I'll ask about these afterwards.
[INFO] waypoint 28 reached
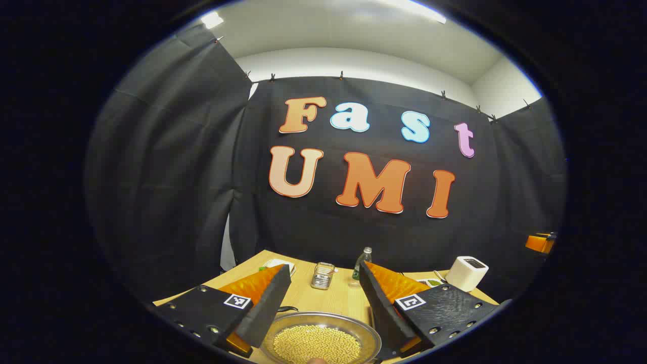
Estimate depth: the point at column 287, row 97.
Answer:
90.4 centimetres
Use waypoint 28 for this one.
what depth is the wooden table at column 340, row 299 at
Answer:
45.5 centimetres
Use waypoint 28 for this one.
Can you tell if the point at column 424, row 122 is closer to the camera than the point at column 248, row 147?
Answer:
Yes
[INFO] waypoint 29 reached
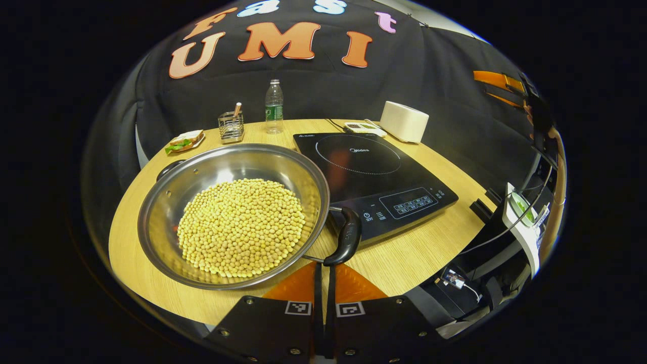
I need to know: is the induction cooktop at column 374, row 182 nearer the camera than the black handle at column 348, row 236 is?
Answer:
No
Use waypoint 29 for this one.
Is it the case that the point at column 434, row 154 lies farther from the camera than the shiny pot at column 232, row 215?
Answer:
Yes
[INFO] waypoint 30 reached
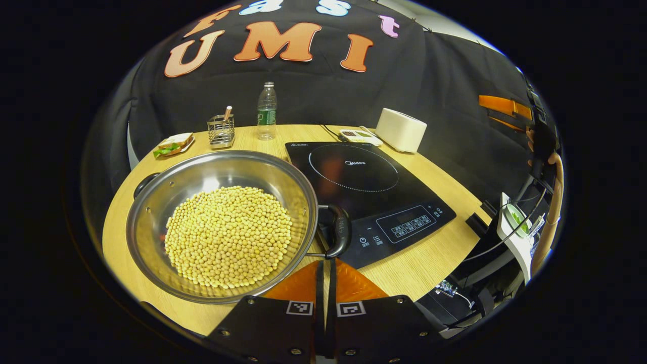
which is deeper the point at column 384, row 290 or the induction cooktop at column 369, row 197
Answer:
The induction cooktop at column 369, row 197
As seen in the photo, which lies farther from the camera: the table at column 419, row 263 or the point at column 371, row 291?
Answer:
The table at column 419, row 263
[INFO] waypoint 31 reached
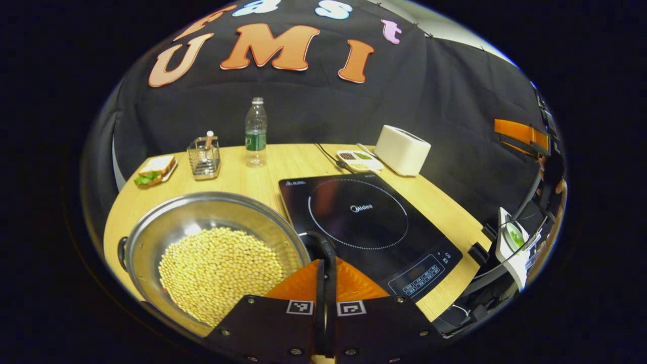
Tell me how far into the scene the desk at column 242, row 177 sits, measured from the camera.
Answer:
39.8 centimetres
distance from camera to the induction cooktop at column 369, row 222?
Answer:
26.1 centimetres
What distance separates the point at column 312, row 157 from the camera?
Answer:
56.0 centimetres
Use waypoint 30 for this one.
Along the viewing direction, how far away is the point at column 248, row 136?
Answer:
51.7 centimetres
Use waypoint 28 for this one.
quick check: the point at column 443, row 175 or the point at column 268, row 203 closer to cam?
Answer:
The point at column 443, row 175
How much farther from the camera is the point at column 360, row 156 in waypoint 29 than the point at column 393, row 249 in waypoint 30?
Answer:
15.4 centimetres
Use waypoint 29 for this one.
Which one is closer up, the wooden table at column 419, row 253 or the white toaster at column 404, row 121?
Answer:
The wooden table
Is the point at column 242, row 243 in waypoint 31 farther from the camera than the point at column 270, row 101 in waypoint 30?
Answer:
No
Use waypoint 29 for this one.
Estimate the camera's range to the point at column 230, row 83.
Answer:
52.3 centimetres
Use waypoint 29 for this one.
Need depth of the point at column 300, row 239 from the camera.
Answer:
18.9 centimetres
